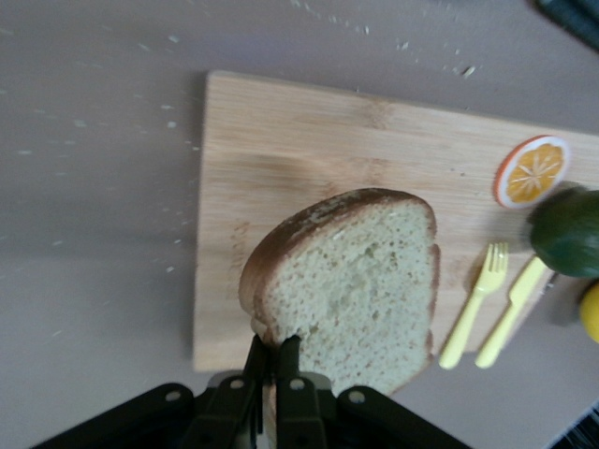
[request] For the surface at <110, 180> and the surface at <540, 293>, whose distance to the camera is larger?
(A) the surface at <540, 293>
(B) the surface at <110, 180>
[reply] (A) the surface at <540, 293>
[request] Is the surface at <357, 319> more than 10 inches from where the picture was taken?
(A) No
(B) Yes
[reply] (A) No
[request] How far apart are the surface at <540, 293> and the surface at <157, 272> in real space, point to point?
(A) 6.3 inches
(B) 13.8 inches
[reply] (B) 13.8 inches
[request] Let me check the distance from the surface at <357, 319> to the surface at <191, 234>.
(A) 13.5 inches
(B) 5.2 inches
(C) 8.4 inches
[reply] (B) 5.2 inches
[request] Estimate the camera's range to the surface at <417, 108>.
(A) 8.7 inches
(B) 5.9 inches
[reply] (A) 8.7 inches
